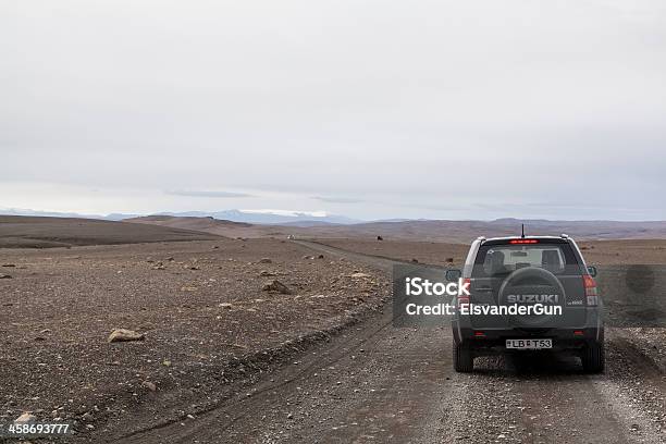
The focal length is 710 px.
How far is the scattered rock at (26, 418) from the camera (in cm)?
717.6
